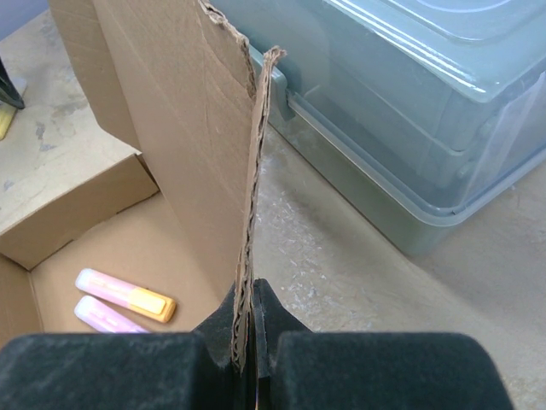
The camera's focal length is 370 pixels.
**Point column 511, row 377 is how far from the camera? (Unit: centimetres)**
29.8 centimetres

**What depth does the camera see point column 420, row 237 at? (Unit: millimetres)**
304 millimetres

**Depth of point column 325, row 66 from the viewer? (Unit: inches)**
11.1 inches

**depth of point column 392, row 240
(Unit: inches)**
13.9 inches

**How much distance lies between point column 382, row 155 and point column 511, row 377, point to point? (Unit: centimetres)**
20.6 centimetres

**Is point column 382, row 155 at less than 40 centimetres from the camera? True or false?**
true

